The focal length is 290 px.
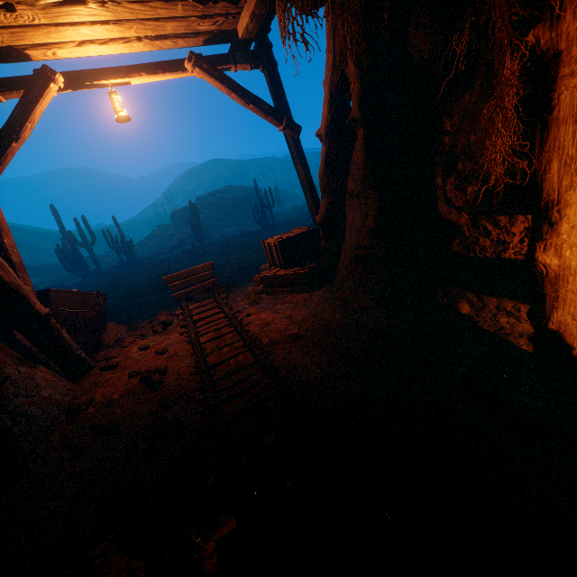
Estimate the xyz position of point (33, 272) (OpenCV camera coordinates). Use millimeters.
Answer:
(-26333, -1631, 29828)

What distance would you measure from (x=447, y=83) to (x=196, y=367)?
4.33 meters

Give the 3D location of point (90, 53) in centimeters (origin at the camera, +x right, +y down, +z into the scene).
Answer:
(-288, -342, 420)

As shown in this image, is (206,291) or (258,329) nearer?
(258,329)

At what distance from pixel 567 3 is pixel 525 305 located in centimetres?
256

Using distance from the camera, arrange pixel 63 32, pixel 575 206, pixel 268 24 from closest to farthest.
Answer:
pixel 575 206
pixel 63 32
pixel 268 24

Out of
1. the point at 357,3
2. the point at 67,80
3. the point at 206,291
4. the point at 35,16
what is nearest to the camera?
the point at 357,3

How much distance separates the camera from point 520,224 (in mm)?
2830

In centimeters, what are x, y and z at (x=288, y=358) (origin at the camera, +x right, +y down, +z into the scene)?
(-1, 89, 368)

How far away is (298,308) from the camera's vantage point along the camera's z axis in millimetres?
5039

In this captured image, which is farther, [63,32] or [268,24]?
[268,24]

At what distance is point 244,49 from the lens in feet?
16.2

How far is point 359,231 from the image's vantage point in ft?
15.3

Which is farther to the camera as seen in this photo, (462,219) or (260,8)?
(260,8)

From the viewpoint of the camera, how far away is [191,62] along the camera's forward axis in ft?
15.1

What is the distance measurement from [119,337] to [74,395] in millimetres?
2334

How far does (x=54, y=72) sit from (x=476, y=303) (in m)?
6.41

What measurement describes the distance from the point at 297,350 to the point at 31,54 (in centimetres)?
534

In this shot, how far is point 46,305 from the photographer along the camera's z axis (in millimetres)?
5043

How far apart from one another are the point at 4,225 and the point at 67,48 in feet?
8.80

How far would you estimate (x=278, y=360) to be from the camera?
369 cm

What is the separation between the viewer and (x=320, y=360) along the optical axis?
353 centimetres

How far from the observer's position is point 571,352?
218 cm
